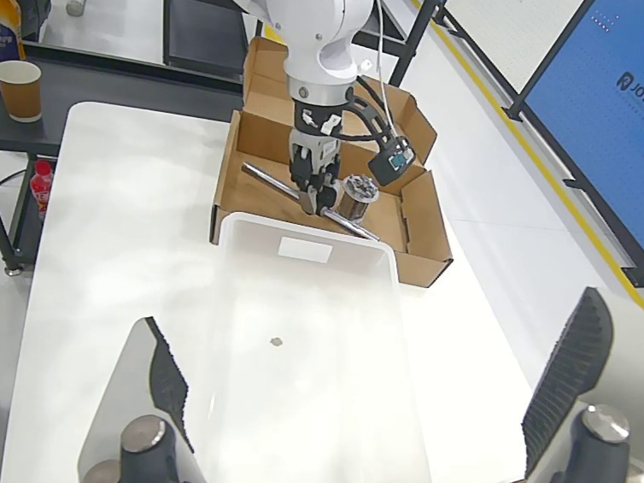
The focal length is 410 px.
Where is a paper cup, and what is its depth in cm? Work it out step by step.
Position in the image: (17, 77)
Edges: (17, 60), (17, 120)
Size in the image = 120 - 60 = 60 px
Physical size ≈ 10.4 cm
Depth = focal length * physical size / size in the image = 410 * 10.4 / 60 = 71.1 cm
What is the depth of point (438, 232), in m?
0.58
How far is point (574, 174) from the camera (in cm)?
221.4
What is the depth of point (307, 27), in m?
0.40
